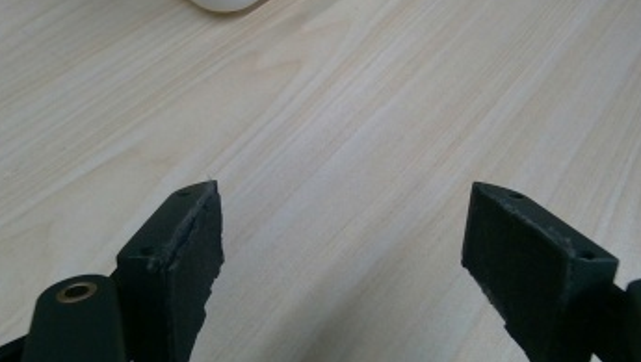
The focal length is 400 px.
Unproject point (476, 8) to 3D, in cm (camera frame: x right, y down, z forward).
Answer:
(8.8, -9.7, 23.0)

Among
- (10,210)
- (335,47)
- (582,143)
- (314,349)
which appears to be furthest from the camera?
(335,47)

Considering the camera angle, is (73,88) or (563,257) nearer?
(563,257)

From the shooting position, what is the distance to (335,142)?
18.1 cm

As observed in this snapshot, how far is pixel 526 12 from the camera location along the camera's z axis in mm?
229

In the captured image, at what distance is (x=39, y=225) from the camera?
15.6 centimetres

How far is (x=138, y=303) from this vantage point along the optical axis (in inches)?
2.68

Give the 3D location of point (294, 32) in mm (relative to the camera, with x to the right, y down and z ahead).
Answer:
(-14, -79, 214)

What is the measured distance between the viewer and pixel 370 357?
13.8cm

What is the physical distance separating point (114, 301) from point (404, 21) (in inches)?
8.11

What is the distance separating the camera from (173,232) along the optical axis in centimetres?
7.5

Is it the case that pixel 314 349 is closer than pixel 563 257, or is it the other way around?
pixel 563 257

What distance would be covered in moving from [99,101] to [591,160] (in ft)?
0.74

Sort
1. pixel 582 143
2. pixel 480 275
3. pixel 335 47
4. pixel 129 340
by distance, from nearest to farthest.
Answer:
pixel 129 340, pixel 480 275, pixel 582 143, pixel 335 47

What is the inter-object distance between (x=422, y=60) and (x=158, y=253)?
0.580 feet

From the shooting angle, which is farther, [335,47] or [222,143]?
[335,47]

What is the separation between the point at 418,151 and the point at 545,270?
11.0 centimetres

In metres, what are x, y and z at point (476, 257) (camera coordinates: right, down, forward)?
(0.038, 0.019, 0.099)

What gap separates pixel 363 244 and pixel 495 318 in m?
0.05

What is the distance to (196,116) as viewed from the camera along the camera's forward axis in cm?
18.5

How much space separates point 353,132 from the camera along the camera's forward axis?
0.604 ft

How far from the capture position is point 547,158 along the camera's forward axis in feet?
0.59

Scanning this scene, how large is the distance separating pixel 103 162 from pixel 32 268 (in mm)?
50
